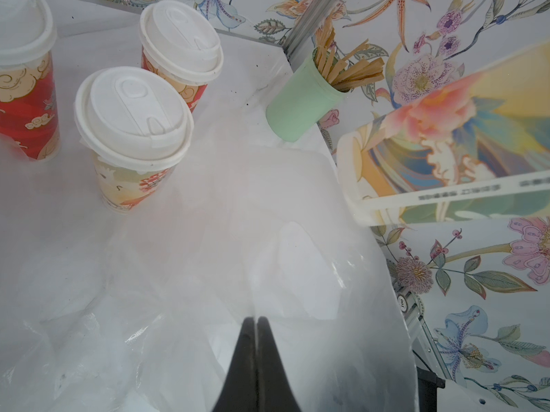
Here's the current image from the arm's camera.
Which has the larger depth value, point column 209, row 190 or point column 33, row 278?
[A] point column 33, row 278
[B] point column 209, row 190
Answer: [B]
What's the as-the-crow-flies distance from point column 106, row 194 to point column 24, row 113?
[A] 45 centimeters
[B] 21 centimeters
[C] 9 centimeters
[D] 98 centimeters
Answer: [C]
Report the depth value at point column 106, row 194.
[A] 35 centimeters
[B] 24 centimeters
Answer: [B]
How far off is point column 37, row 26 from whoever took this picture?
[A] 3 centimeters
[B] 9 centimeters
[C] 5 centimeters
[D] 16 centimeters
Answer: [D]
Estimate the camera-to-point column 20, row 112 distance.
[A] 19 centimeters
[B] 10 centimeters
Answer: [A]
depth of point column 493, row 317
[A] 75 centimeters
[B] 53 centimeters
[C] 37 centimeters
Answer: [B]
